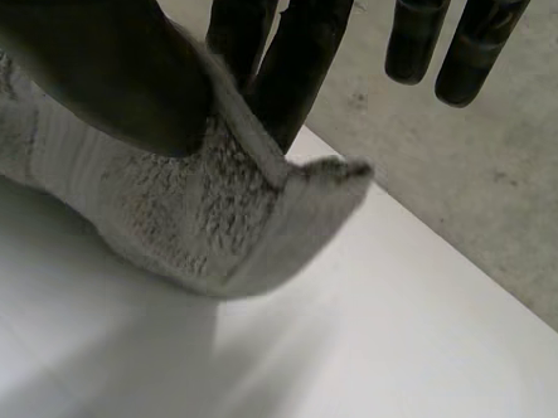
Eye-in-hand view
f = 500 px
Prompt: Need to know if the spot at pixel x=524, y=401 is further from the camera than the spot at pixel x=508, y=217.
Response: No

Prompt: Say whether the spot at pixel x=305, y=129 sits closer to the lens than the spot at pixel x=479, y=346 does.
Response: No

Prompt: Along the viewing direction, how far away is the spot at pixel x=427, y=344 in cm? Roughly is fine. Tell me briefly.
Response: 41 centimetres or so.

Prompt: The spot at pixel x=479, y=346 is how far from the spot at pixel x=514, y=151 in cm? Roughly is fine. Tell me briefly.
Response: ~26 centimetres

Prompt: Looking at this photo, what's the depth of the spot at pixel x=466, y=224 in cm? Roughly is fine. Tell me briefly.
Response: Its depth is about 65 centimetres.

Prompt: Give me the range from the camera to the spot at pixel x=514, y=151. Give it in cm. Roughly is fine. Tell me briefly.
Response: 61 centimetres from the camera.

